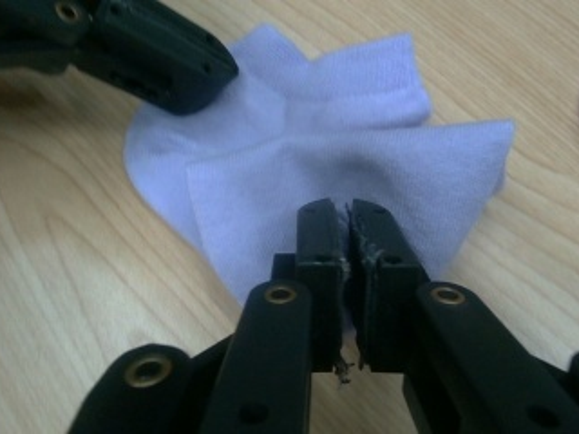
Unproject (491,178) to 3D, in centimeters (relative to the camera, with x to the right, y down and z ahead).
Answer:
(4.3, -0.8, 8.1)

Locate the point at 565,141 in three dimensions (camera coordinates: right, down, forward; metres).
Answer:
(0.092, -0.025, 0.128)

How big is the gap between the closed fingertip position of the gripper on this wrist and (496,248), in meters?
0.050

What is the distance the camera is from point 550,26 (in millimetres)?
146

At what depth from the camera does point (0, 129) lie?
13.9cm

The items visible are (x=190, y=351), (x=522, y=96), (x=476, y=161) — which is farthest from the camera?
(x=522, y=96)

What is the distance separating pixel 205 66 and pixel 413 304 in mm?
89

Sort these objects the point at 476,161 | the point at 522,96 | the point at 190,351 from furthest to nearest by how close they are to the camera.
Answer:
the point at 522,96, the point at 190,351, the point at 476,161

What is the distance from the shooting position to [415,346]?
6.9 cm

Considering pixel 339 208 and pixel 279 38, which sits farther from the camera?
pixel 279 38

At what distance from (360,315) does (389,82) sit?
0.255 feet

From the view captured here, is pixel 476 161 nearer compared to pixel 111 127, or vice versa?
pixel 476 161

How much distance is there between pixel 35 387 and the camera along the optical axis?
108 mm

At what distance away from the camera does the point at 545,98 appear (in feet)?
0.440

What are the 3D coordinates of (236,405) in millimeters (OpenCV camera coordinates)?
(-6, 23, 48)

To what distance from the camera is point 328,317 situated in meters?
0.073

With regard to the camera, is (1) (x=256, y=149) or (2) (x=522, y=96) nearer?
(1) (x=256, y=149)

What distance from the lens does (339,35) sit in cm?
14.8

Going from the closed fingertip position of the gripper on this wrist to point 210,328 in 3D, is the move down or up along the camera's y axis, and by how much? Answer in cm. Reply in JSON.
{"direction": "down", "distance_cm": 2.5}

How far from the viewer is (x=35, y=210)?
0.127m

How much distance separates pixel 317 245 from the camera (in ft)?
0.250

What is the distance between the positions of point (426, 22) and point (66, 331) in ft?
0.531

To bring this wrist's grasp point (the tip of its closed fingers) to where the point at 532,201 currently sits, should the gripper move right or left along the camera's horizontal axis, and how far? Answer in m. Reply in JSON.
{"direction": "right", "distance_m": 0.064}

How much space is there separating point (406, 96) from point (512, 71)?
58 mm

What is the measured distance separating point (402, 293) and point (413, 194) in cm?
2.4

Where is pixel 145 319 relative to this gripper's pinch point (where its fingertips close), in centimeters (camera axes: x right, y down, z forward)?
(-5.3, 2.3, 0.1)

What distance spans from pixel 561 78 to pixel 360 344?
0.417ft
